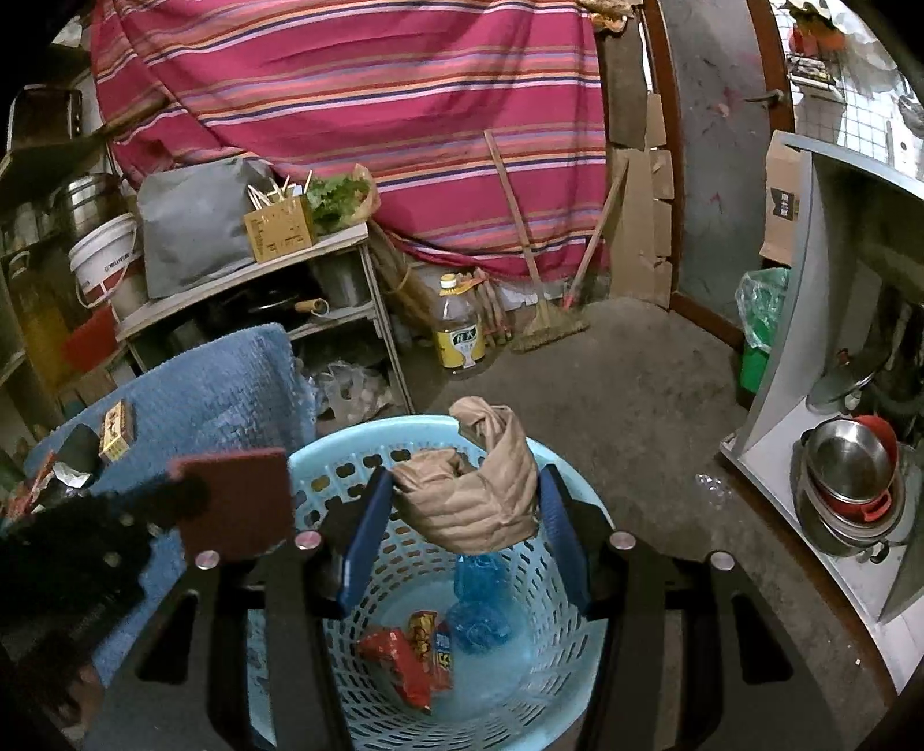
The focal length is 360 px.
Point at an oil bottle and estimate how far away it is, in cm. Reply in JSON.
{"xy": [460, 340], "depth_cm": 108.4}
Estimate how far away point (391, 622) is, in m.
0.31
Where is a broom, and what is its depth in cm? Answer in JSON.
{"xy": [553, 324], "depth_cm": 127.5}
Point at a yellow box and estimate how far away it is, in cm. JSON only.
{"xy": [280, 227], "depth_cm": 68.3}
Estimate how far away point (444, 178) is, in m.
1.08
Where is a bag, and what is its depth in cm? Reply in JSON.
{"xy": [190, 209], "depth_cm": 61.2}
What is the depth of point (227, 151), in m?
0.74
